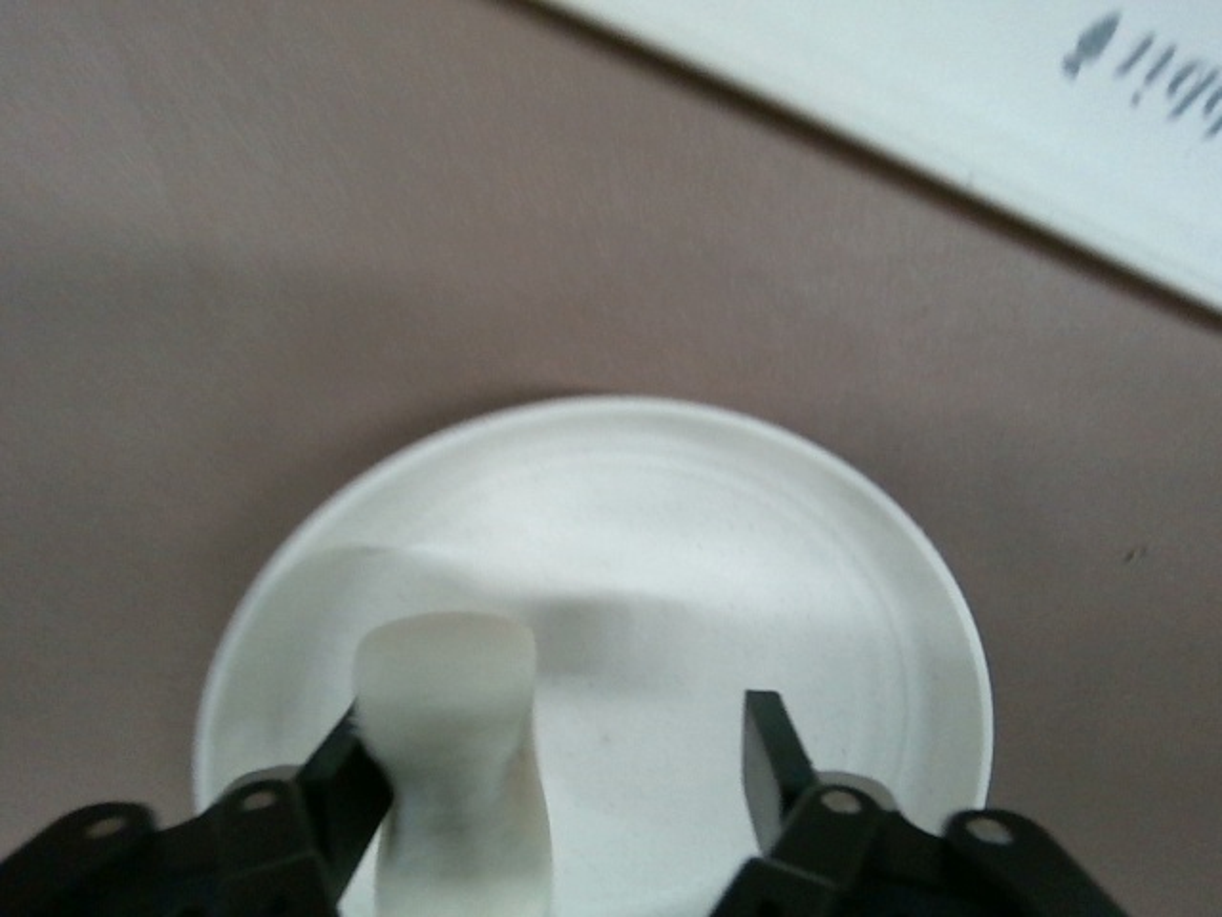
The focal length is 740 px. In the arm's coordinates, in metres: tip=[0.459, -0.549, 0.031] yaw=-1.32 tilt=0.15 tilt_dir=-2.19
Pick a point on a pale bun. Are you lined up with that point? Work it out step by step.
Pale bun: at (451, 767)
Going straight down, the gripper lands at: (565, 675)
Gap right in the image ≈ -0.022 m
Gap up in the image ≈ 0.014 m (as if seen from straight overhead; perspective puts the point's pixel below the landing spot)
Image right, in the arm's axes = (cos(yaw), sin(yaw)) = (cos(-1.32), sin(-1.32)) = (0.248, -0.969)
Image up, in the arm's axes = (-sin(yaw), cos(yaw)) = (0.969, 0.248)
Move = gap right × image right + gap up × image up = -0.022 × (0.248, -0.969) + 0.014 × (0.969, 0.248) = (0.008, 0.025) m
New position = tip + move = (0.459, -0.549) + (0.008, 0.025) = (0.467, -0.524) m
Distance to move = √(0.008² + 0.025²) = 0.026 m
Lined up (within 0.02 m)? 0.026 ≥ 0.02, so no
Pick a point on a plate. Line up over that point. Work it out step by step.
Plate: at (762, 554)
Going straight down, the gripper lands at: (565, 675)
Gap right in the image ≈ 0.053 m
Gap up in the image ≈ 0.032 m
Image right, in the arm's axes = (cos(yaw), sin(yaw)) = (cos(-1.32), sin(-1.32)) = (0.248, -0.969)
Image up, in the arm's axes = (-sin(yaw), cos(yaw)) = (0.969, 0.248)
Move = gap right × image right + gap up × image up = 0.053 × (0.248, -0.969) + 0.032 × (0.969, 0.248) = (0.044, -0.043) m
New position = tip + move = (0.459, -0.549) + (0.044, -0.043) = (0.503, -0.592) m
Distance to move = √(0.044² + (-0.043)²) = 0.062 m
Lined up before the move (within 0.02 m)? 0.062 ≥ 0.02, so no
